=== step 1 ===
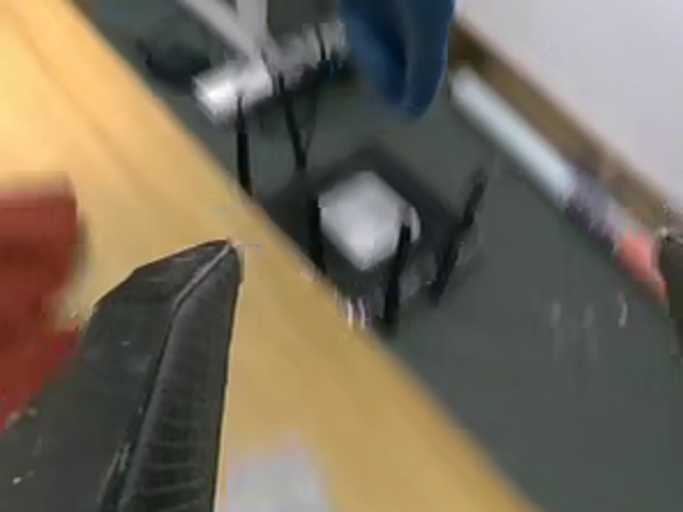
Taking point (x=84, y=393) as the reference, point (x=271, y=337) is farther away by 0.27 m.
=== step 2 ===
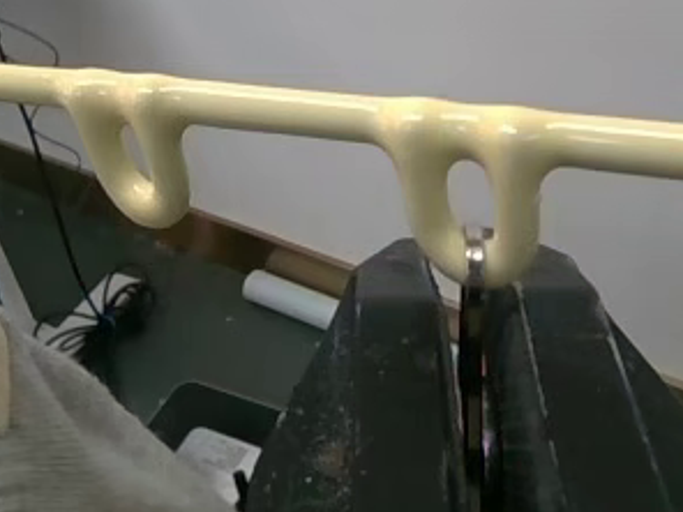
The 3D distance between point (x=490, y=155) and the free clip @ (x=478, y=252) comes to 0.01 m.
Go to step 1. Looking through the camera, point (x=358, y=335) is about 0.35 m away.
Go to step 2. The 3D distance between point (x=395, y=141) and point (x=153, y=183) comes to 0.03 m.
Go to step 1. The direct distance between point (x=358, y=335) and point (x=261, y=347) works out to 0.04 m.
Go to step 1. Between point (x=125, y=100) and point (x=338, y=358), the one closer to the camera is point (x=338, y=358).
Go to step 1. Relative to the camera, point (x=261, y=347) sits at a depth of 0.34 m.
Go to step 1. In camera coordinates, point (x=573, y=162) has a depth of 1.32 m.
